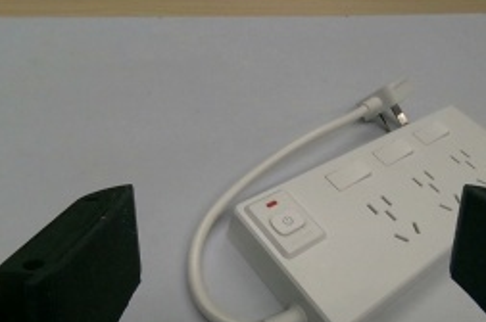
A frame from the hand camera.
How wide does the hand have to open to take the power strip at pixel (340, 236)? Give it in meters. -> Looks like 0.085 meters.
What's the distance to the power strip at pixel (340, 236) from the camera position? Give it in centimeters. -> Looks like 22.3 centimeters.
